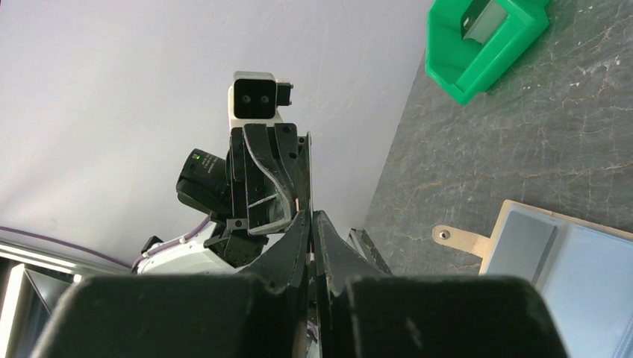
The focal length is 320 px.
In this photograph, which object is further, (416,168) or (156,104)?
(156,104)

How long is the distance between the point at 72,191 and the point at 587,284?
0.97 m

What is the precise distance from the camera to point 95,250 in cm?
81.4

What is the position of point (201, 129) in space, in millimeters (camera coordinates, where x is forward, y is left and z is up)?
(774, 272, 122)

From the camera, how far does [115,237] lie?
81.1 cm

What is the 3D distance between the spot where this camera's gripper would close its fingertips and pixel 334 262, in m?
0.07

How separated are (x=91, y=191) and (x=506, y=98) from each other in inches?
34.84

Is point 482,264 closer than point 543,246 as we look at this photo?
No

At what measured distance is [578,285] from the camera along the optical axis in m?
0.21

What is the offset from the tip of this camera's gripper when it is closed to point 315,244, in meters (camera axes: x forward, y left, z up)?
(-0.047, -0.001, -0.003)

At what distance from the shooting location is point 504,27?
12.86 inches

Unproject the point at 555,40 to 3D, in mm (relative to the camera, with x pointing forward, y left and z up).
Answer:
(313, -236, 137)

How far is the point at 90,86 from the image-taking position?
0.74 m

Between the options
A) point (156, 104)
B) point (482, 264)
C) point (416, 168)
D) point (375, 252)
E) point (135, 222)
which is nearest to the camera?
point (482, 264)

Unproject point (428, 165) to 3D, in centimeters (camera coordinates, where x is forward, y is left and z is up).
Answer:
(50.9, -17.9, 2.3)

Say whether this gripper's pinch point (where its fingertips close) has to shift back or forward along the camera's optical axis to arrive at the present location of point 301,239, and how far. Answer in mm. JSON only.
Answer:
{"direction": "back", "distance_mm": 46}

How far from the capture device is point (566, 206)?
9.70 inches

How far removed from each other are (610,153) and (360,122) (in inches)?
23.20

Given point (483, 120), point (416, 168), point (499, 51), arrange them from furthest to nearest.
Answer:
point (416, 168), point (483, 120), point (499, 51)

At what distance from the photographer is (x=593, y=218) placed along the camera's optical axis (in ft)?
0.73

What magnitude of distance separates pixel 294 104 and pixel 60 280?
2.386ft

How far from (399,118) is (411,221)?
36.4 cm

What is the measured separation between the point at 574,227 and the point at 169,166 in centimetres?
78.1

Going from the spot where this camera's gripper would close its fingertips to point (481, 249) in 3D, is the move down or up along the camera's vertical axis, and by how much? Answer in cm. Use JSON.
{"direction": "down", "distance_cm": 5.2}

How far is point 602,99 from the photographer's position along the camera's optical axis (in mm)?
245

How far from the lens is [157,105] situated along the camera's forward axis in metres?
0.76

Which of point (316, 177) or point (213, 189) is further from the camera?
point (316, 177)
